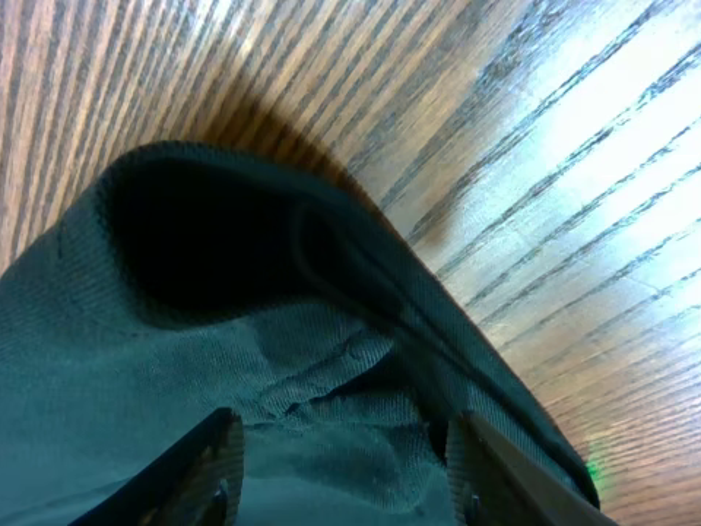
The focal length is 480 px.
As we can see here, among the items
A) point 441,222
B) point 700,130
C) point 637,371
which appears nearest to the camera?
point 700,130

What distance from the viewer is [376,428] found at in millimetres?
138

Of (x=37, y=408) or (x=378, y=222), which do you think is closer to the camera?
(x=378, y=222)

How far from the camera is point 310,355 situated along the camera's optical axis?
11.7 centimetres

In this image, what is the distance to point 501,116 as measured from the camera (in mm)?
85

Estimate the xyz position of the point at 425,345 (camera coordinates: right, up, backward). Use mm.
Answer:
(19, -21, -121)

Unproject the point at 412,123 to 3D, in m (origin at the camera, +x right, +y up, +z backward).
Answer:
(0.012, 0.026, -0.088)

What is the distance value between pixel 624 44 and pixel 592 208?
0.105 ft

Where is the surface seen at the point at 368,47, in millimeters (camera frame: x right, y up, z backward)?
(3, 36, -80)

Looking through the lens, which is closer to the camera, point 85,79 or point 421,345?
point 85,79

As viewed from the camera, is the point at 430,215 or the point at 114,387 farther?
the point at 114,387

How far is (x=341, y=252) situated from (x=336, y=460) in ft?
0.27

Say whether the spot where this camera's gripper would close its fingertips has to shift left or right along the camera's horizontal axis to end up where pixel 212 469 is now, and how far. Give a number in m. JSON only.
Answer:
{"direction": "left", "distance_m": 0.021}

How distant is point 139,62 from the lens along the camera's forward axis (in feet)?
0.28

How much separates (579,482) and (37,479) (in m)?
0.20

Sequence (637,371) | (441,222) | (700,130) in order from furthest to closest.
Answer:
(637,371) → (441,222) → (700,130)

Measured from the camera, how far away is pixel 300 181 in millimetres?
94

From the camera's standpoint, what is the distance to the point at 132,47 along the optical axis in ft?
0.28

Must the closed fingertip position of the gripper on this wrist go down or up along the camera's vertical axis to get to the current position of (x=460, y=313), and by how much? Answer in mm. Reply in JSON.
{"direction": "up", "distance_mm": 22}

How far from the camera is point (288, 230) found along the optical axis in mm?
98

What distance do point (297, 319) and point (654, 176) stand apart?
0.258 feet

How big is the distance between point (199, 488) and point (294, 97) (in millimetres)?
68

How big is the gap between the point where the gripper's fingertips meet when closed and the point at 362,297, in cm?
3.2

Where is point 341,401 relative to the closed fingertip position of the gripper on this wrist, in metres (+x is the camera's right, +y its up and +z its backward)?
(-0.001, -0.004, -0.036)

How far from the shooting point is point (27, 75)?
0.09m

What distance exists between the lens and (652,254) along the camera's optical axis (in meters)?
0.10

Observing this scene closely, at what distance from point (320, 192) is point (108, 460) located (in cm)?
13.7
